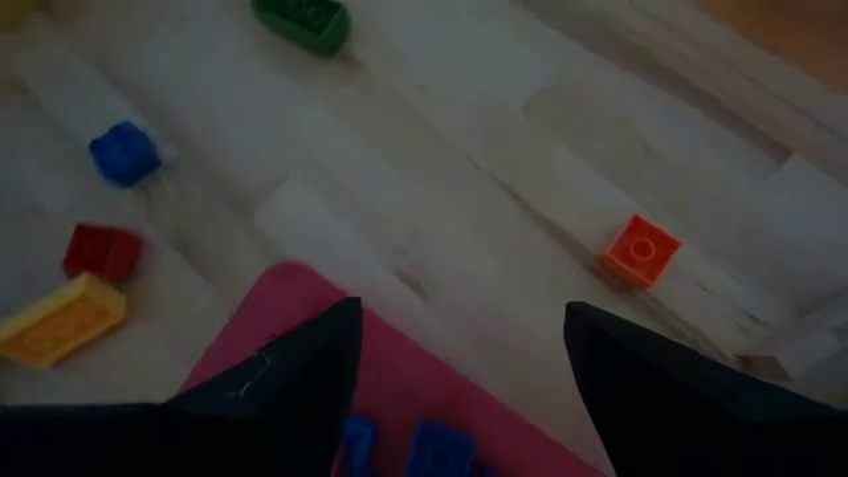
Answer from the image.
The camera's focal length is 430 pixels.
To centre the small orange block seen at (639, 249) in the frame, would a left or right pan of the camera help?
Right
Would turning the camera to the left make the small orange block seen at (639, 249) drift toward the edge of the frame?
Yes
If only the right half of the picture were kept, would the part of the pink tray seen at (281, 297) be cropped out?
Yes
